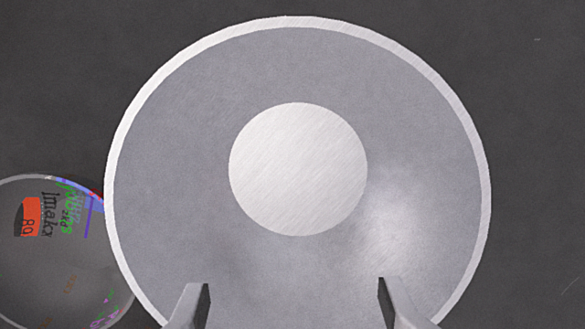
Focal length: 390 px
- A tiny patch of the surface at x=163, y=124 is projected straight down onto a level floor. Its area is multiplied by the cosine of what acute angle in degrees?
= 72
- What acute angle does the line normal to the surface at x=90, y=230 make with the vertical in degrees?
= 0
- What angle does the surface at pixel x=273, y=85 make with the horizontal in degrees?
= 51
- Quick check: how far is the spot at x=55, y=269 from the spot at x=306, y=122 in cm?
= 19.7
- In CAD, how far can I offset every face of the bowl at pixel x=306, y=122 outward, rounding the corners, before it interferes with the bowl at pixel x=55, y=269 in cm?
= 1.7
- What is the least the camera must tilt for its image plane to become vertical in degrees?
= 75
